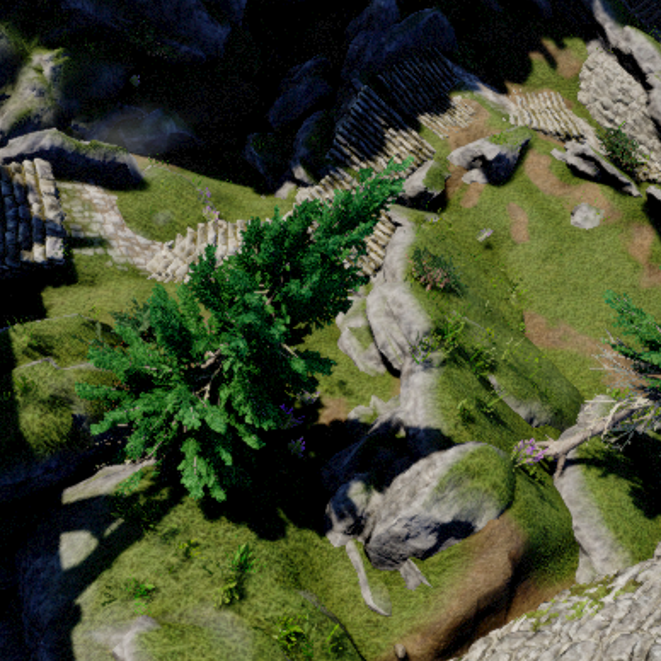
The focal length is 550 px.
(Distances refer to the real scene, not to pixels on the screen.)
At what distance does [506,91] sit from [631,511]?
73.2 ft

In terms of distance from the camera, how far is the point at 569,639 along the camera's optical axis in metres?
9.16

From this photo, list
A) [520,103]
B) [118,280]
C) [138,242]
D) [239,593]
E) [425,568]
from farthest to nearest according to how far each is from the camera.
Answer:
[520,103]
[138,242]
[118,280]
[425,568]
[239,593]

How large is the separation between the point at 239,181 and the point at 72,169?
286 inches

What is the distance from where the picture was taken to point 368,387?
47.2ft

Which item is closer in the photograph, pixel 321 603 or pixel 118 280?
pixel 321 603

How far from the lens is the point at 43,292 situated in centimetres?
1501

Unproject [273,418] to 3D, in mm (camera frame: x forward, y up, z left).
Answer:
(9530, -1533, 990)

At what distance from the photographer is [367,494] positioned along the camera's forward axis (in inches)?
440

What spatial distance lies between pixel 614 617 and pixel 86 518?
9.63 metres

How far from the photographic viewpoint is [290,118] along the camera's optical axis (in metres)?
25.2

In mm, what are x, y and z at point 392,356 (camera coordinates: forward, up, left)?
(14369, -700, -1649)

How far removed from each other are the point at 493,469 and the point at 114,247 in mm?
12276

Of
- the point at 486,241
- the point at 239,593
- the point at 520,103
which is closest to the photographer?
the point at 239,593

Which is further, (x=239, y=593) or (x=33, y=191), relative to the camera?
(x=33, y=191)

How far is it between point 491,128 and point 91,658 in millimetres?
23198

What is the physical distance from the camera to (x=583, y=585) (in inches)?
441

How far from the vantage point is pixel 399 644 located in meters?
10.1

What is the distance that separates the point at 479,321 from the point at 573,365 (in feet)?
13.7

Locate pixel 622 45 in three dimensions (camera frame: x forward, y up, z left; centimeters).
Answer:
(2702, 1423, -1459)

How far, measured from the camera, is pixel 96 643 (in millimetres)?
9211

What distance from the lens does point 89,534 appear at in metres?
10.3

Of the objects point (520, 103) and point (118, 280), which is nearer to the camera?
point (118, 280)
